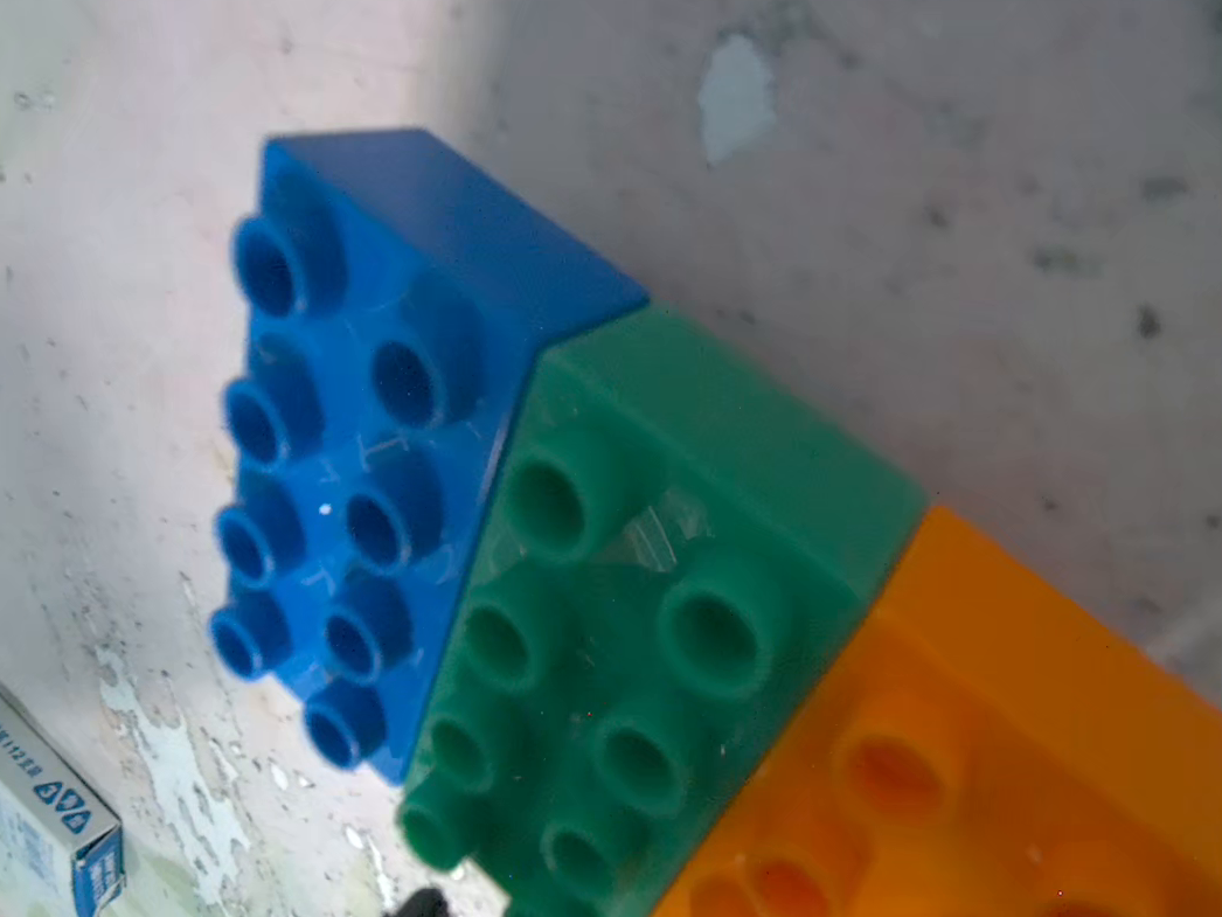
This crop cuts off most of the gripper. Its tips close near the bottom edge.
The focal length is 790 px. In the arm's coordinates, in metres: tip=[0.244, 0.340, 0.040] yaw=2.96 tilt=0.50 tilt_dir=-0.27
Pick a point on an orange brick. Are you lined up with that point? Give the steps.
Orange brick: pixel (1013, 870)
Where the gripper would land: (801, 761)
Error right in the picture: about 0.030 m
Error up in the picture: about 0.037 m (measured parallel to the ground, though from here the point appears below the landing spot)
Picture right, in the arm's axes = (cos(yaw), sin(yaw)) = (cos(2.96), sin(2.96)) = (-0.984, 0.181)
Picture up, in the arm's axes = (-sin(yaw), cos(yaw)) = (-0.181, -0.984)
Move = error right * picture right + error up * picture up = 0.030 * (-0.984, 0.181) + 0.037 * (-0.181, -0.984) = (-0.036, -0.031) m
New position = tip + move = (0.244, 0.340) + (-0.036, -0.031) = (0.208, 0.309) m
Distance to move = sqrt((-0.036)^2 + (-0.031)^2) = 0.048 m
Lined up (within 0.02 m)? 0.048 >= 0.02, so no
